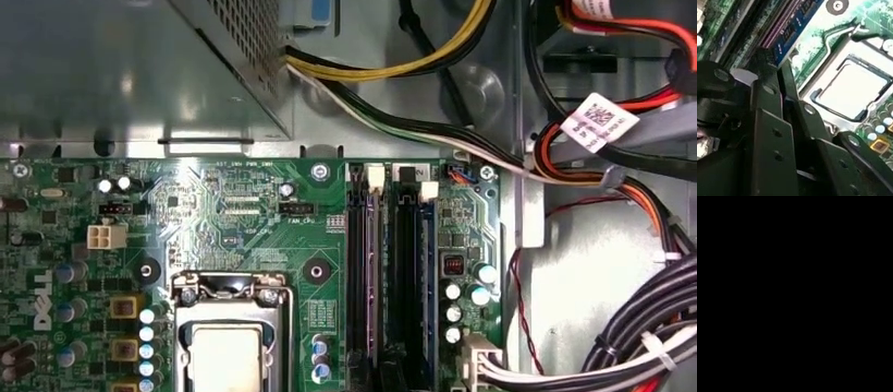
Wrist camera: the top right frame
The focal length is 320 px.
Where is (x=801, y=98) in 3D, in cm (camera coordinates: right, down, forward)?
(0.3, 0.0, 19.7)

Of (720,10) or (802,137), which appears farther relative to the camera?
(720,10)

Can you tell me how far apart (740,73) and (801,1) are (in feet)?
0.186

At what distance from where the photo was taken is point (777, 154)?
88 millimetres

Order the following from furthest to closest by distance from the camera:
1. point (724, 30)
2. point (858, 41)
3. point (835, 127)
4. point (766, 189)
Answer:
1. point (835, 127)
2. point (858, 41)
3. point (724, 30)
4. point (766, 189)

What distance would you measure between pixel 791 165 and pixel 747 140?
1.5cm

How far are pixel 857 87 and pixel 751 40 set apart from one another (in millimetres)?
70

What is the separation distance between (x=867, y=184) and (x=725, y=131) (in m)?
0.053

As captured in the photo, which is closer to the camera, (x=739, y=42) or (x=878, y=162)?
(x=878, y=162)

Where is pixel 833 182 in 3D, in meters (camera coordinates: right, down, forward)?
(0.010, 0.023, 0.090)

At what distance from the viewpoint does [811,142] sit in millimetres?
109

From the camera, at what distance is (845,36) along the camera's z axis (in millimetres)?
182

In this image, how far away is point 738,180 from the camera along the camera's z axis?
0.080m

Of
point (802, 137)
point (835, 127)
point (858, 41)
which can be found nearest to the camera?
point (802, 137)

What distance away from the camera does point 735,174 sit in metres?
0.081

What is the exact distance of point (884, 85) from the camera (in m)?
0.199

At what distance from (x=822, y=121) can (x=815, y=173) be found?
33mm

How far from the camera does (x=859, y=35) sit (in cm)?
18.3

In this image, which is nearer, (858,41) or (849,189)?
(849,189)

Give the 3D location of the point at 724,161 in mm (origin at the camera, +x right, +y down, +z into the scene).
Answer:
(-19, 17, 83)

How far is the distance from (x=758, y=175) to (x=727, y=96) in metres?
0.044

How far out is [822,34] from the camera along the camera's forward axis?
0.181 meters

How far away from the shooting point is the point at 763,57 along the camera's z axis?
15.9 centimetres
